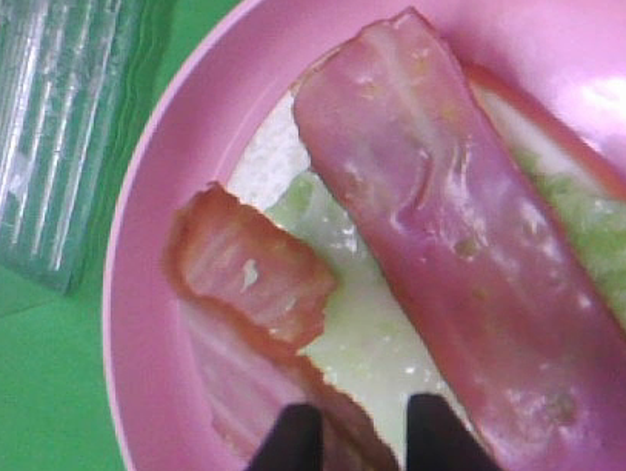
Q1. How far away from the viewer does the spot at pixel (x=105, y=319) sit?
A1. 235 mm

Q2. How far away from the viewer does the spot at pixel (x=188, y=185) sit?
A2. 236 mm

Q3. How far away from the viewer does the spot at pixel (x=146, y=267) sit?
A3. 239 mm

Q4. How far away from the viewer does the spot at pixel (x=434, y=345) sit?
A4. 186 mm

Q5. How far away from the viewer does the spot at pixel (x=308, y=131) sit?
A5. 204 mm

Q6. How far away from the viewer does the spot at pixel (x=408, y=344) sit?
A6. 193 mm

